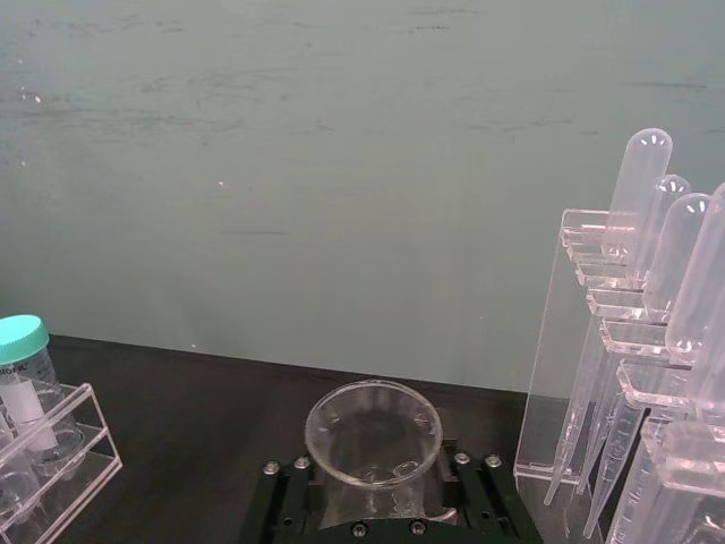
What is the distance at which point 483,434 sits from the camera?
334 millimetres

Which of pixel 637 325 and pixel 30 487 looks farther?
pixel 30 487

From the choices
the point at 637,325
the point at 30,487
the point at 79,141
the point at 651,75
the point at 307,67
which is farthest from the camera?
the point at 79,141

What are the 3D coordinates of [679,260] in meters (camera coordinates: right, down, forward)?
(0.098, -0.004, 0.136)

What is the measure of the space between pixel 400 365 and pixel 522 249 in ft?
1.09

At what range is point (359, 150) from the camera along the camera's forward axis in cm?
67.0

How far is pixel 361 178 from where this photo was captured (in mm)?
691

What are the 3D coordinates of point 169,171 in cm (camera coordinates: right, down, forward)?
(-32.8, -17.4, 76.1)

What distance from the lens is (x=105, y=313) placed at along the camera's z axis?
96.0 centimetres

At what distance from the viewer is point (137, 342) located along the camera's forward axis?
0.98 meters

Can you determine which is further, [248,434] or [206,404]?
[206,404]

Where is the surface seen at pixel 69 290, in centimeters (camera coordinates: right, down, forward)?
(-62.4, 3.8, 94.9)

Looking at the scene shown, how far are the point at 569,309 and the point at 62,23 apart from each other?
82.7 centimetres

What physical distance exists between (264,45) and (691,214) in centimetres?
63.2

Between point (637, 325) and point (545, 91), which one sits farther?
point (545, 91)

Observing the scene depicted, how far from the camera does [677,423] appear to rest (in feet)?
0.34

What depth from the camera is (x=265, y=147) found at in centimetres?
70.3

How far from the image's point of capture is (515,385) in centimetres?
83.5

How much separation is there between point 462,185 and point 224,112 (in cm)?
38.3

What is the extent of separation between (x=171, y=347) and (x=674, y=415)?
39.24 inches

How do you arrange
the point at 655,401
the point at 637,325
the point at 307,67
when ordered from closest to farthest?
the point at 655,401 → the point at 637,325 → the point at 307,67

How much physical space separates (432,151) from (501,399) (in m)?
0.40

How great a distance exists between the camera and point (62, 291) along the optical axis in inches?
37.61
